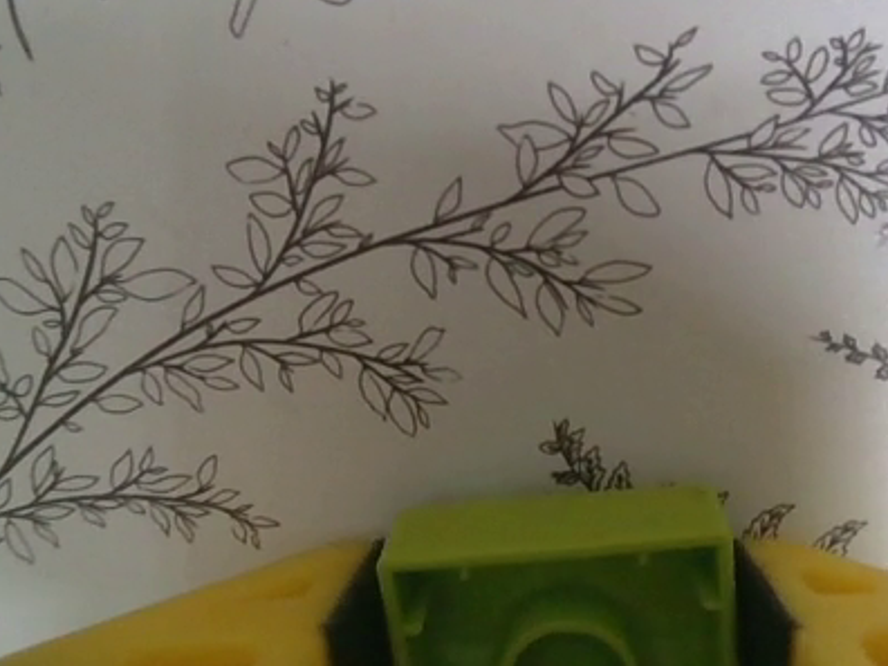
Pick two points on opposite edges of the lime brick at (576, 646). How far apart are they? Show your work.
Physical size ≈ 3.2 cm
Edges: (396, 653), (734, 640)
Size in the image = √((734 - 396)² + (653 - 640)²) = 338 px
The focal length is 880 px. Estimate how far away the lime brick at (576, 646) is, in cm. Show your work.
Depth = focal length × physical size / size in the image = 880 × 3.2 / 338 = 8.3 cm
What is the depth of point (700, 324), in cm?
8.7
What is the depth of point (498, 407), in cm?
8.9
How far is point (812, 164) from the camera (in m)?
0.083
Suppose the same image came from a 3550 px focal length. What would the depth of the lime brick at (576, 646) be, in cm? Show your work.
Depth = focal length × physical size / size in the image = 3550 × 3.2 / 338 = 33.6 cm
